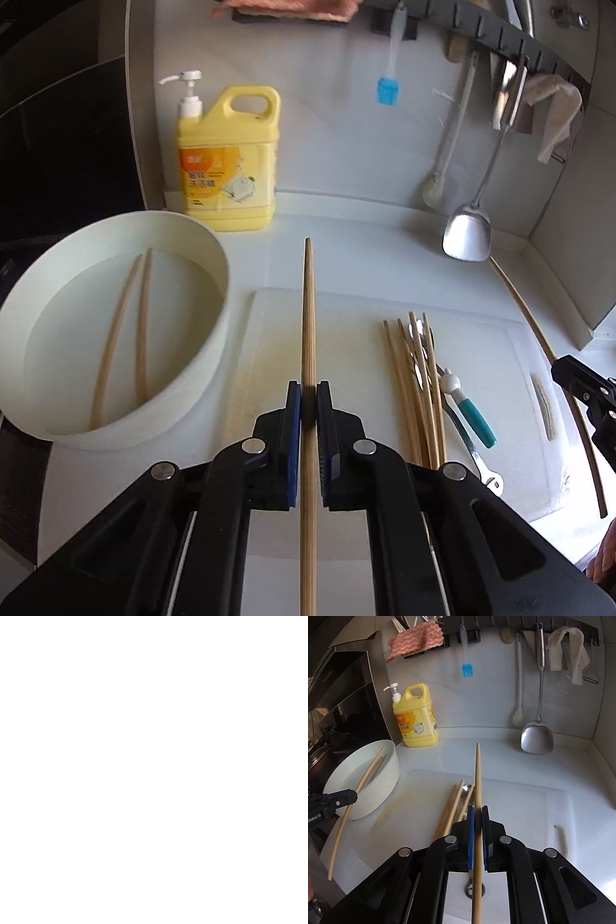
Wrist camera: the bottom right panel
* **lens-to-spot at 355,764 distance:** 448 millimeters
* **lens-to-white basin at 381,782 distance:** 299 millimeters
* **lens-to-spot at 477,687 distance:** 398 millimeters
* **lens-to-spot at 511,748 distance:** 417 millimeters
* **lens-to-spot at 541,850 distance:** 177 millimeters
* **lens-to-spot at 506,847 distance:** 66 millimeters
